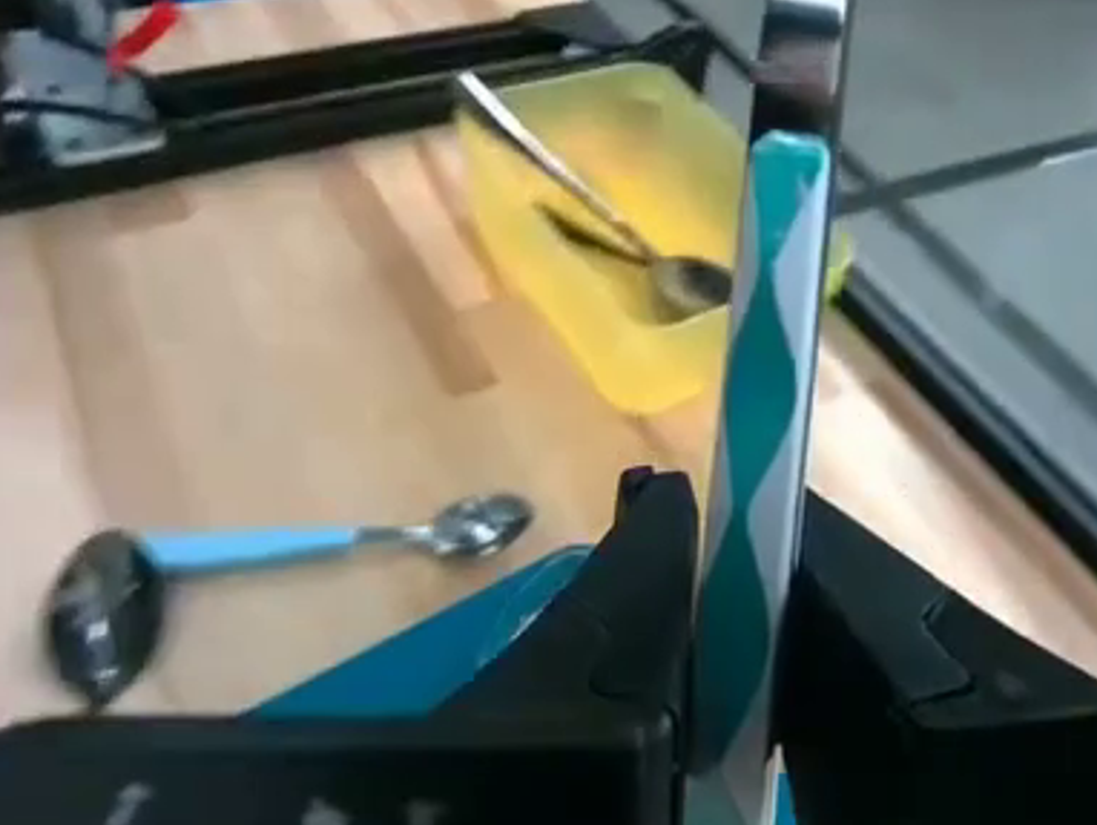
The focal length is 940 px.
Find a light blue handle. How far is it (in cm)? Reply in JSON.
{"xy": [219, 547], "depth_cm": 34.7}
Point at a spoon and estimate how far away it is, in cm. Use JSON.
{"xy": [693, 286], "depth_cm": 46.7}
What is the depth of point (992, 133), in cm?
232.0
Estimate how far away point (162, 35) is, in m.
0.559
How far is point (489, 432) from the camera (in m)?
0.413
